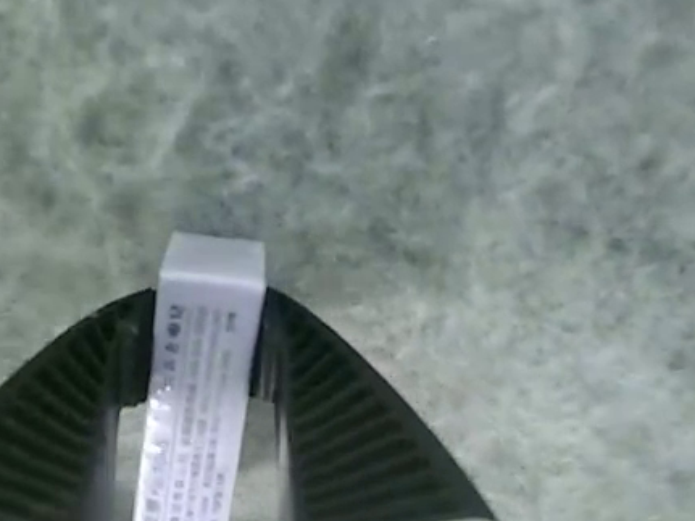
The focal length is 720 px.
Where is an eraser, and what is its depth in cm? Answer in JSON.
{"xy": [200, 366], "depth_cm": 11.7}
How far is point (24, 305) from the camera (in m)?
0.13
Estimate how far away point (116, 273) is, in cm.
12.8
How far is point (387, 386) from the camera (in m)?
0.10
